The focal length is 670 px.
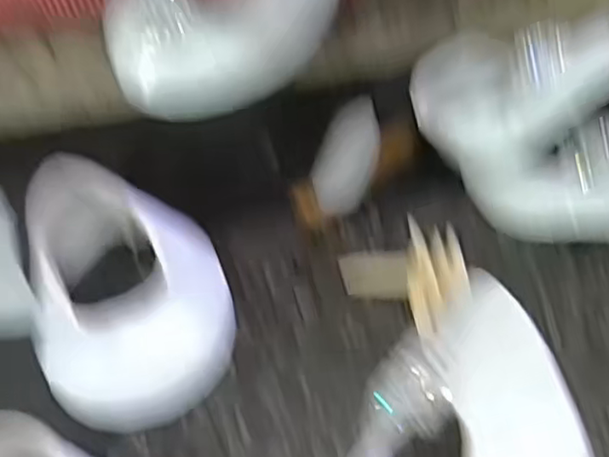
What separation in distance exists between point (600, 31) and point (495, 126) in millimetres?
97

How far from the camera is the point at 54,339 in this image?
0.436 metres

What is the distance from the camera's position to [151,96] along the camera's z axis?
42.3 centimetres

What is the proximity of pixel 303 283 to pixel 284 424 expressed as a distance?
10.3 cm

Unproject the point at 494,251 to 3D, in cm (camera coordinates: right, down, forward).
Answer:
(13.5, 1.6, 46.7)

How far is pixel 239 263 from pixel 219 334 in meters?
0.060

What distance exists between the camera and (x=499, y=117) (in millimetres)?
457

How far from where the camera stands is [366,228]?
48.9cm

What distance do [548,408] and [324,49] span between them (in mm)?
443

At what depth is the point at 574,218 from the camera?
467 mm

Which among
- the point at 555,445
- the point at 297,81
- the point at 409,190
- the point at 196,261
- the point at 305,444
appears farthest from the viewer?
the point at 297,81

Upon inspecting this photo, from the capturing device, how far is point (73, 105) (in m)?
0.630

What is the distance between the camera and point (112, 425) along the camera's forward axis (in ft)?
1.356

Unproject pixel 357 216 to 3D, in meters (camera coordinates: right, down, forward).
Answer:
(0.039, -0.009, 0.493)

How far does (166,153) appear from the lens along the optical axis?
561 mm

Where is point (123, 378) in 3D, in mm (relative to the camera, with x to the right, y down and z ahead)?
(-114, 94, 425)

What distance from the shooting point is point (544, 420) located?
0.246 m

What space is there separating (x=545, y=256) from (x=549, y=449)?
0.784ft

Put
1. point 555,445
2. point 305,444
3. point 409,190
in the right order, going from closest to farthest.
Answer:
point 555,445 < point 305,444 < point 409,190

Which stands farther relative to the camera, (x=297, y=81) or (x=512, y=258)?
(x=297, y=81)

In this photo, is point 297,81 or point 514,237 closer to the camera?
point 514,237

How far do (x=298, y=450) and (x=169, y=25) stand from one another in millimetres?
262

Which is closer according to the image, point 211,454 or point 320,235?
point 211,454
